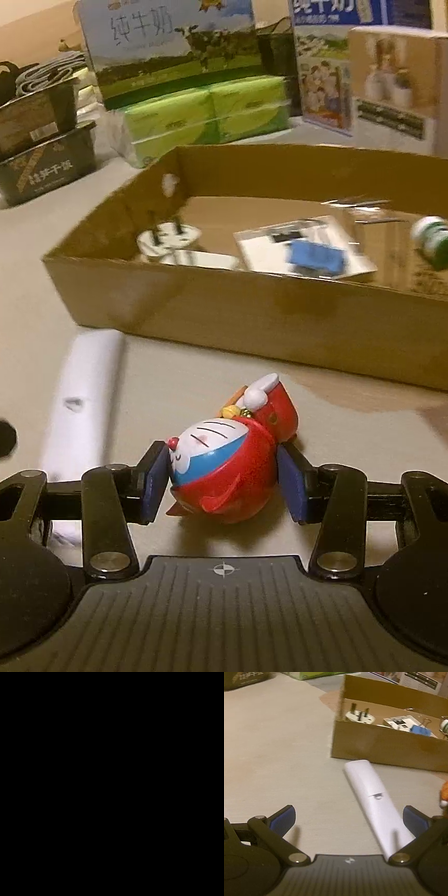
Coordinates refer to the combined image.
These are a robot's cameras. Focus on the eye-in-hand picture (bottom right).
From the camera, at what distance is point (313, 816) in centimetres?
19.7

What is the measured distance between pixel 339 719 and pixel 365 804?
11.4 cm

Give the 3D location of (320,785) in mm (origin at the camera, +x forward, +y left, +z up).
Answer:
(225, 20, -2)

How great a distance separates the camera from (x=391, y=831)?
180 millimetres

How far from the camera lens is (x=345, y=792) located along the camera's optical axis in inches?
8.75

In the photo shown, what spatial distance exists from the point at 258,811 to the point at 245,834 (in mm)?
111

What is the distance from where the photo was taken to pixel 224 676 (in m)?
0.349

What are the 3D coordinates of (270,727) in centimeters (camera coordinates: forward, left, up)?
(29.1, 12.0, 9.9)

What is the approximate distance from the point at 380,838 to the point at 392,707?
1.103 feet

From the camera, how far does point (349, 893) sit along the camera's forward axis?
0.047 meters

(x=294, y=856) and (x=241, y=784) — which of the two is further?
(x=241, y=784)

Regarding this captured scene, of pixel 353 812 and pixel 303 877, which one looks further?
pixel 353 812

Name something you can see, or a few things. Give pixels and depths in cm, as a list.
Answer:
- tabletop (259, 746): 25.7 cm

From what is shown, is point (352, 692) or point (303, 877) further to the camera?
point (352, 692)

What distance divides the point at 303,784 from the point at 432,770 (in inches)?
8.01

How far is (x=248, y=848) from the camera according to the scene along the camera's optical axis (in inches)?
2.55

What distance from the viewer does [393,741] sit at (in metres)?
0.221

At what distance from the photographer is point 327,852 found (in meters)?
0.173
